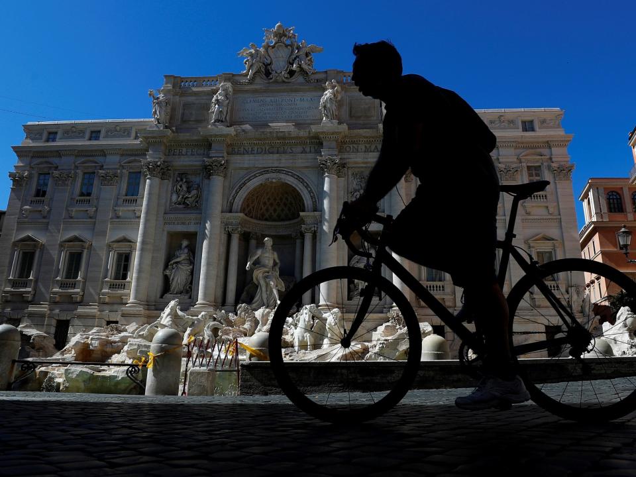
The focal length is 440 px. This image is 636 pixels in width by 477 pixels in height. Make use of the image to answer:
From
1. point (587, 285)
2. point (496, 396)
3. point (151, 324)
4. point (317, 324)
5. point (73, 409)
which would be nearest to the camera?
point (496, 396)

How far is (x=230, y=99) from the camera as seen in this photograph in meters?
25.2

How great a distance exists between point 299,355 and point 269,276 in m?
9.78

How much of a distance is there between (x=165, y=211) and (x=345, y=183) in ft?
32.8

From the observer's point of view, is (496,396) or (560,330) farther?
(560,330)

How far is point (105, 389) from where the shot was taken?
1121cm

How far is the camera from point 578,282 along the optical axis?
13.9ft

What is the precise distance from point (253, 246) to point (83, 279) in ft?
31.3

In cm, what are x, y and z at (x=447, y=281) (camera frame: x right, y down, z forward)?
(662, 222, 2253)

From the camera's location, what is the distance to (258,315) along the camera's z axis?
1956cm

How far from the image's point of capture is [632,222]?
1476 inches

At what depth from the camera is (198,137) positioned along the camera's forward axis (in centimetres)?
2461

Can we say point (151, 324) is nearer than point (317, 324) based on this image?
No

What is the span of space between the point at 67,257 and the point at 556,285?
88.7 feet

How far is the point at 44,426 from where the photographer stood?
2.67 metres

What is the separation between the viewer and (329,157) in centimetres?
2342

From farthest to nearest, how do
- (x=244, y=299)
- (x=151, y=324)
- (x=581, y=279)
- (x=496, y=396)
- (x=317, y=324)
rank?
(x=244, y=299) > (x=151, y=324) > (x=317, y=324) > (x=581, y=279) > (x=496, y=396)

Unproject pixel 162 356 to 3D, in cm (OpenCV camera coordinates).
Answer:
(-326, 248, 923)

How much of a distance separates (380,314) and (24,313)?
1963 cm

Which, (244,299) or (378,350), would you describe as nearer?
(378,350)

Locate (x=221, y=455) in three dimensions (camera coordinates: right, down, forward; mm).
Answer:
(-396, 890, 1809)

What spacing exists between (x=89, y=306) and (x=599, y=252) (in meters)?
38.9

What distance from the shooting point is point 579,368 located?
358cm
